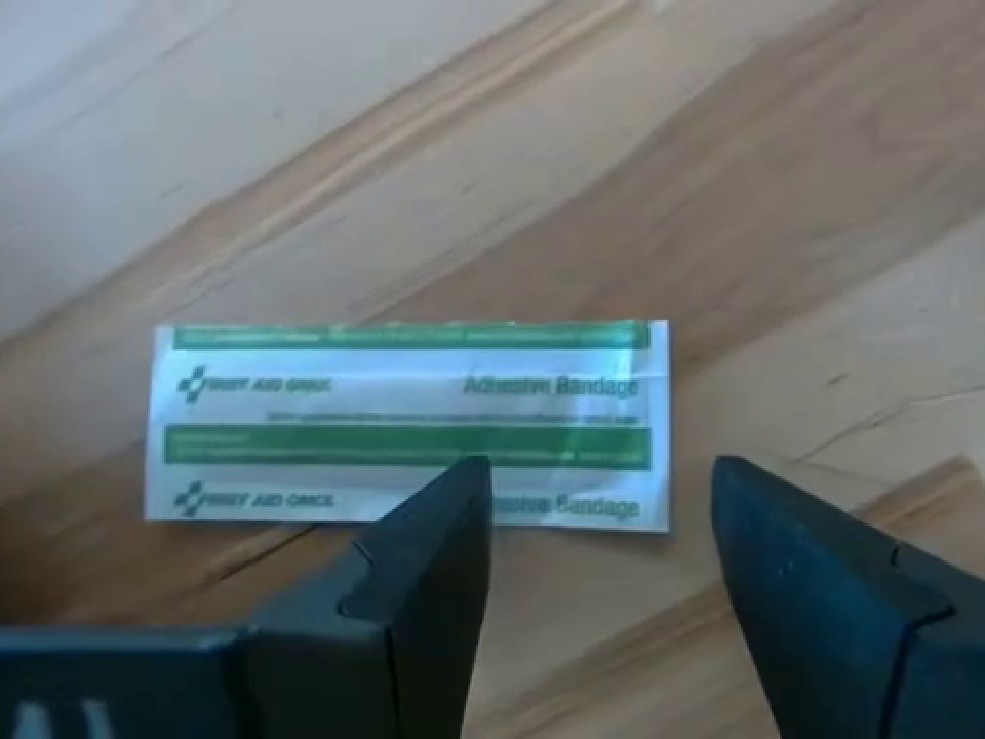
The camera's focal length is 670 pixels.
**Next target the green-printed strip wrapper at pixel [312, 417]: what gripper-frame move gets the fingertips there? Use m. Tell me briefly.**
Roughly 0.053 meters to the left, 0.008 meters up and 0.012 meters forward.

